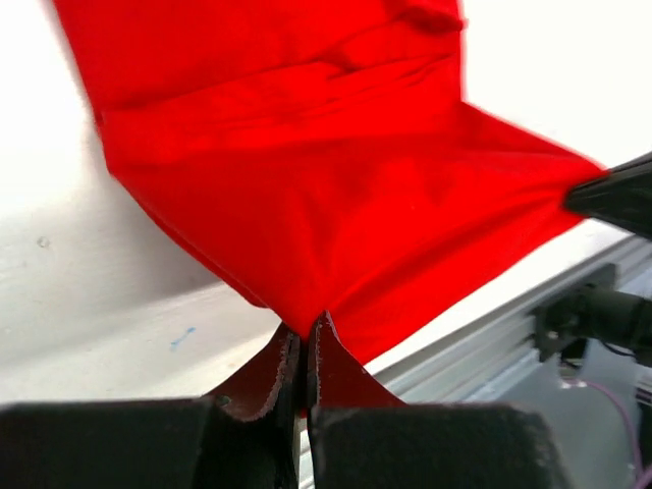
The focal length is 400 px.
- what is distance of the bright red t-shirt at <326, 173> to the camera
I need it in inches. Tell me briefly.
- The z-distance from the camera to the bright red t-shirt at <326, 173> is 8.8 inches.
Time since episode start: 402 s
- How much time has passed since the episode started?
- 402 seconds have passed since the episode started.
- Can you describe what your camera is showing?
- My dark gripper jaws are at a piece of bright red fabric over a white surface, while another black gripper tip meets the fabric's right-hand corner.
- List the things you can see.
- Red cloth, dark gripper jaws, white surface, another black gripper tip, metal rail, cable
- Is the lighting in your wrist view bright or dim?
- Bright, with a washed-out white surface
